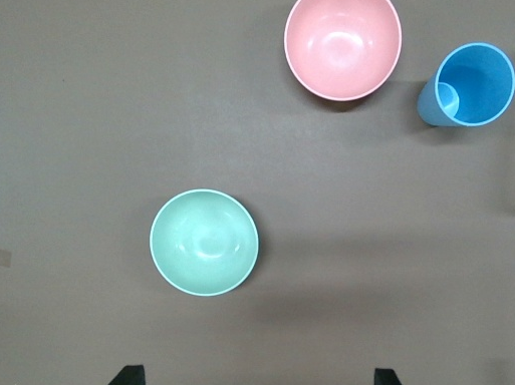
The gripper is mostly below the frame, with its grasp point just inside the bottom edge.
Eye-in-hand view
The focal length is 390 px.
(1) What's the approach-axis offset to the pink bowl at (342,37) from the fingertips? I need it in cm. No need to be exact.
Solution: ~35 centimetres.
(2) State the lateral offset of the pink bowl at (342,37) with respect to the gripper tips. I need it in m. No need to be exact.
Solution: 0.08 metres to the right.
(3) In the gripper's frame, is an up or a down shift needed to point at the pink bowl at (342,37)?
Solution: Up.
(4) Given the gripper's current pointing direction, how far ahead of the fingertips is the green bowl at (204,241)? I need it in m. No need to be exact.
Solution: ~0.37 metres.
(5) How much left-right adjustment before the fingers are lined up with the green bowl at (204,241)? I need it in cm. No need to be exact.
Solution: 10 centimetres to the left.
